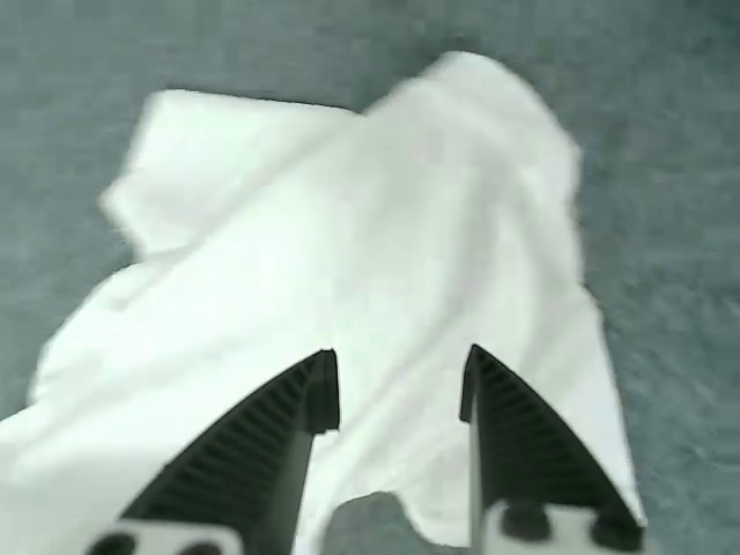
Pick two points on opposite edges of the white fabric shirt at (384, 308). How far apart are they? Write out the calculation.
True size ~ 29.1 cm
Edge pixels: (43, 354), (581, 283)
Size in the image = sqrt((581 - 43)**2 + (354 - 283)**2) = 543 px
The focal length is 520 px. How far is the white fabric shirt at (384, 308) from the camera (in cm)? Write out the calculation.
Depth = focal length * true size / size in the image = 520 * 29.1 / 543 = 27.9 cm
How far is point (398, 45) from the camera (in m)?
0.268
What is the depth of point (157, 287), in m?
0.285
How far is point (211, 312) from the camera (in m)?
0.281
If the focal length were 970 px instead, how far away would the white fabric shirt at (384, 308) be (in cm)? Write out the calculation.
Depth = focal length * true size / size in the image = 970 * 29.1 / 543 = 52.0 cm
